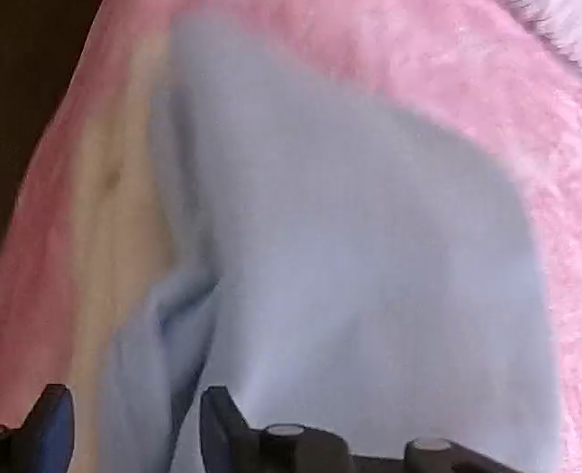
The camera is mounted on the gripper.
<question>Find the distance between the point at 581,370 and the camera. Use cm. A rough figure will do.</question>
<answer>Its depth is about 49 cm.</answer>
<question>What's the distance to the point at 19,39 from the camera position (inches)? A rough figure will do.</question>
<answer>Around 40 in.</answer>
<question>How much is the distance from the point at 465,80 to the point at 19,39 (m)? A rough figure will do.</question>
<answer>It's about 0.76 m.</answer>
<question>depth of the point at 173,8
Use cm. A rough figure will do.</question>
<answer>Estimated at 39 cm.</answer>
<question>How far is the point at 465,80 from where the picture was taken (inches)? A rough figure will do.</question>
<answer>Its depth is about 23 in.</answer>
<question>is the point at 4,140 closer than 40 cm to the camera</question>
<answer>no</answer>
